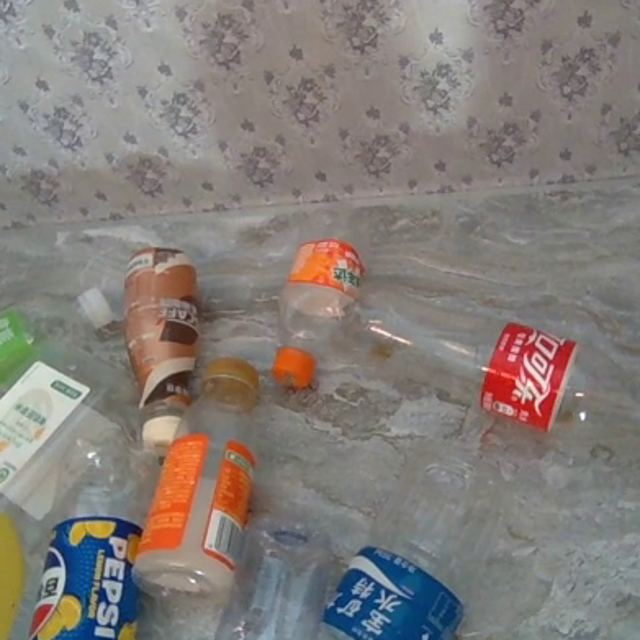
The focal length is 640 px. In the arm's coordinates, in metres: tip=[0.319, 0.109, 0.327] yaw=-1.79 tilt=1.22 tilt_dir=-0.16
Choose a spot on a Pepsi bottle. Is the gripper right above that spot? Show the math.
Pepsi bottle: at (81, 598)
Spot straight below the gripper: below the image
Offset right in the image ≈ -0.179 m
Offset up in the image ≈ 0.083 m
Image right, in the arm's axes = (cos(yaw), sin(yaw)) = (cos(-1.79), sin(-1.79)) = (-0.217, -0.976)
Image up, in the arm's axes = (-sin(yaw), cos(yaw)) = (0.976, -0.217)
Move = offset right × image right + offset up × image up = -0.179 × (-0.217, -0.976) + 0.083 × (0.976, -0.217) = (0.120, 0.157) m
Target = tip + move = (0.319, 0.109) + (0.120, 0.157) = (0.439, 0.266) m
Distance to move = √(0.120² + 0.157²) = 0.198 m
Lined up (within 0.02 m)? 0.198 ≥ 0.02, so no
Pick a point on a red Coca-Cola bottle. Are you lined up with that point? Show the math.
Red Coca-Cola bottle: at (527, 374)
Spot straight below the gripper: below the image
Offset right in the image ≈ 0.084 m
Offset up in the image ≈ 0.201 m
Image right, in the arm's axes = (cos(yaw), sin(yaw)) = (cos(-1.79), sin(-1.79)) = (-0.217, -0.976)
Image up, in the arm's axes = (-sin(yaw), cos(yaw)) = (0.976, -0.217)
Move = offset right × image right + offset up × image up = 0.084 × (-0.217, -0.976) + 0.201 × (0.976, -0.217) = (0.178, -0.126) m
Target = tip + move = (0.319, 0.109) + (0.178, -0.126) = (0.497, -0.017) m
Distance to move = √(0.178² + (-0.126)²) = 0.218 m
Lined up (within 0.02 m)? 0.218 ≥ 0.02, so no
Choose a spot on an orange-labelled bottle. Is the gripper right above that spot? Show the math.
Orange-labelled bottle: at (195, 513)
Spot straight below the gripper: below the image
Offset right in the image ≈ -0.119 m
Offset up in the image ≈ 0.126 m
Image right, in the arm's axes = (cos(yaw), sin(yaw)) = (cos(-1.79), sin(-1.79)) = (-0.217, -0.976)
Image up, in the arm's axes = (-sin(yaw), cos(yaw)) = (0.976, -0.217)
Move = offset right × image right + offset up × image up = -0.119 × (-0.217, -0.976) + 0.126 × (0.976, -0.217) = (0.149, 0.089) m
Target = tip + move = (0.319, 0.109) + (0.149, 0.089) = (0.468, 0.198) m
Distance to move = √(0.149² + 0.089²) = 0.174 m
Lined up (within 0.02 m)? 0.174 ≥ 0.02, so no
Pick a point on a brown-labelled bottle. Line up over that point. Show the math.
Brown-labelled bottle: at (161, 333)
Spot straight below the gripper: below the image
Offset right in the image ≈ -0.167 m
Offset up in the image ≈ 0.273 m
Image right, in the arm's axes = (cos(yaw), sin(yaw)) = (cos(-1.79), sin(-1.79)) = (-0.217, -0.976)
Image up, in the arm's axes = (-sin(yaw), cos(yaw)) = (0.976, -0.217)
Move = offset right × image right + offset up × image up = -0.167 × (-0.217, -0.976) + 0.273 × (0.976, -0.217) = (0.303, 0.104) m
Target = tip + move = (0.319, 0.109) + (0.303, 0.104) = (0.622, 0.213) m
Distance to move = √(0.303² + 0.104²) = 0.320 m
Lined up before moving (within 0.02 m)? 0.320 ≥ 0.02, so no
